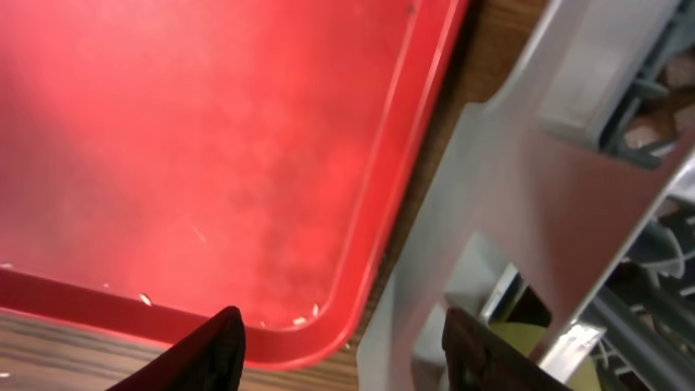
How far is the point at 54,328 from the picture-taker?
0.21 metres

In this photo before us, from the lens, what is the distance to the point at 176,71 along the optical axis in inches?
6.08

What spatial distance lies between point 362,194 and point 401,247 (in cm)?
3.6

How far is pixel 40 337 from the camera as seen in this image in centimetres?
21.4

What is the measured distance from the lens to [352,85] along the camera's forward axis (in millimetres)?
153

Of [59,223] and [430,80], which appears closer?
[430,80]

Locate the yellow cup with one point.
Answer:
(518, 328)

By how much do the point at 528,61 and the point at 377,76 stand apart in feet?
0.20

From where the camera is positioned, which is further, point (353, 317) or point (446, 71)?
point (353, 317)

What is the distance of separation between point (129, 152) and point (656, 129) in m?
0.22

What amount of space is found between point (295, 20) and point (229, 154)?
0.219 ft

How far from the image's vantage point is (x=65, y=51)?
0.15 meters

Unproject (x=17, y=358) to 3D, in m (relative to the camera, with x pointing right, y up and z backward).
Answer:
(-0.205, -0.103, -0.220)

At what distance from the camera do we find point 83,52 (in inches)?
6.05

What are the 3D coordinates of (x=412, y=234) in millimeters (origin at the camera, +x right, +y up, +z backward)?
(34, -20, -177)

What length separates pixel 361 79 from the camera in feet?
0.50

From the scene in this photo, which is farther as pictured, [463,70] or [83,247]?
[83,247]

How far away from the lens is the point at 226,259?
0.612ft

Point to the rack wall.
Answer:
[521, 163]
